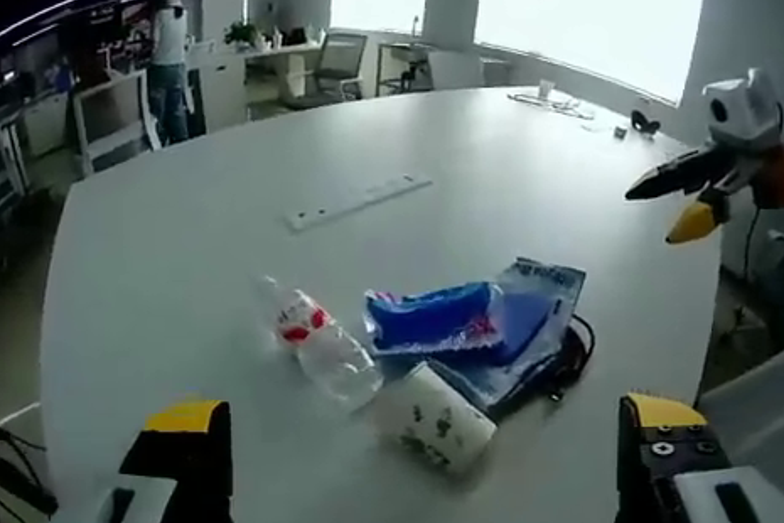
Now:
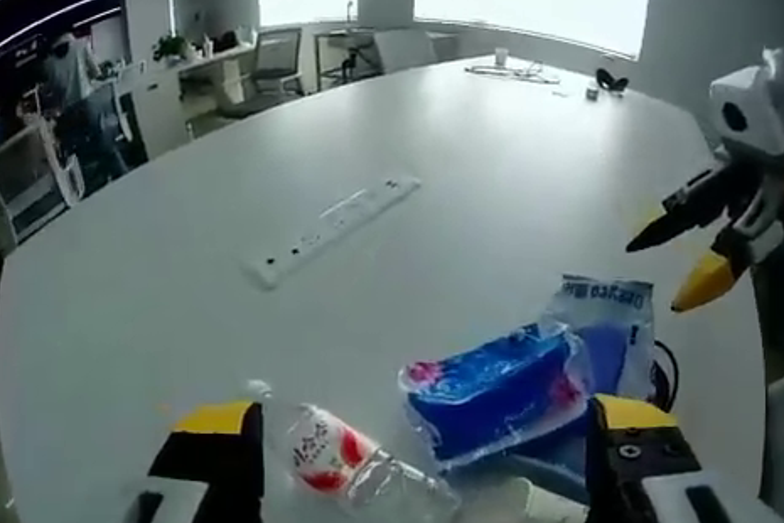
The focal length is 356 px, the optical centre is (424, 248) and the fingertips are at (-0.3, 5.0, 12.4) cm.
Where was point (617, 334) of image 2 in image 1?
[542, 303]
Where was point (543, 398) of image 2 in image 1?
[463, 327]
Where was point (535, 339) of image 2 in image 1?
[469, 286]
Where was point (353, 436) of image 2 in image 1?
[322, 313]
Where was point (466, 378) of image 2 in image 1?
[416, 307]
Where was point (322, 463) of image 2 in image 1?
[297, 321]
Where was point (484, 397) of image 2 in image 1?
[419, 313]
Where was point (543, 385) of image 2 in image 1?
[465, 317]
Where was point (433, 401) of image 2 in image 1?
[383, 308]
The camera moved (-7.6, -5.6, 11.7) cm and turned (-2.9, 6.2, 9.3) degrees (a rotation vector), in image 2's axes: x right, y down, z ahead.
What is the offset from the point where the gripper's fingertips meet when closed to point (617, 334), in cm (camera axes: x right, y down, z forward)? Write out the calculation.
In image 1: (542, 303)
Lens distortion: too large to triangulate
Depth ≈ 28.7 cm
Right of the camera ≈ 17.8 cm
Down from the camera ≈ 8.0 cm
Offset = (right, down, depth) - fingertips = (17.8, 8.0, 28.7) - (-0.3, 5.0, 12.4) = (18.1, 3.0, 16.3) cm
If I closed now, would that point be between the fingertips? no
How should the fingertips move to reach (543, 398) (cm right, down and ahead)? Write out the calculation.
In image 1: (463, 327)
Lens distortion: too large to triangulate
Depth ≈ 23.5 cm
Right of the camera ≈ 8.7 cm
Down from the camera ≈ 11.1 cm
Offset = (right, down, depth) - fingertips = (8.7, 11.1, 23.5) - (-0.3, 5.0, 12.4) = (9.0, 6.1, 11.1) cm
If I closed now, would that point be between the fingertips? no
